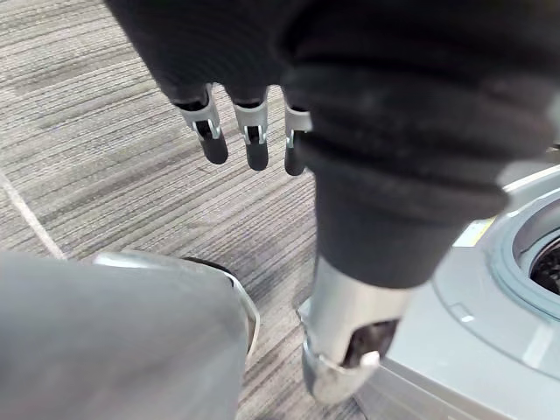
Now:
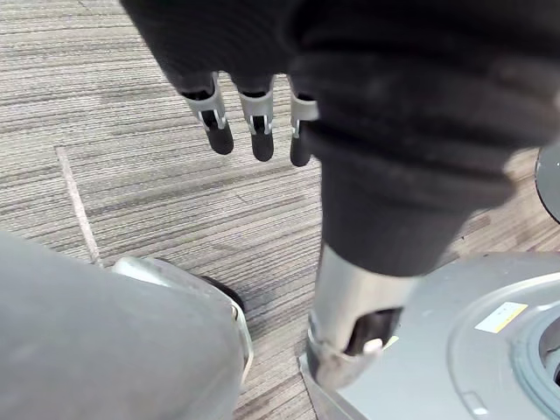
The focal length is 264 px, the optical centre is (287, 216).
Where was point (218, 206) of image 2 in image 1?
[181, 184]
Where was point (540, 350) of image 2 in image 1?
[514, 253]
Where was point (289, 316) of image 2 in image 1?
[280, 275]
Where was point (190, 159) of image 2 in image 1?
[136, 138]
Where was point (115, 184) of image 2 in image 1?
[61, 182]
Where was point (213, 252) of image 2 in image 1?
[188, 232]
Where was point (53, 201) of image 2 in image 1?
[0, 216]
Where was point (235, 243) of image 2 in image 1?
[210, 218]
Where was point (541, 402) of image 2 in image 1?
[520, 299]
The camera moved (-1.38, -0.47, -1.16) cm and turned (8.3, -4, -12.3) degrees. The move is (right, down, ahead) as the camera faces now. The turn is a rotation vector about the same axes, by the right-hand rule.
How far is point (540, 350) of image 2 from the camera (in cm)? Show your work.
In image 1: (514, 253)
Lens distortion: small
Without the rotation = (514, 253) rotated by (-8.3, 4, 12.3) degrees = (541, 353)
Shift in y = 353 - 350 = 3 px, too small to triangulate
Estimated depth ≈ 32.0 cm
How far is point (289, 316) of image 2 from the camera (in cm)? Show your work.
In image 1: (280, 275)
Lens distortion: small
Without the rotation = (280, 275) rotated by (-8.3, 4, 12.3) degrees = (281, 315)
Shift in x = 281 - 289 = -8 px, too small to triangulate
Estimated depth ≈ 51.6 cm
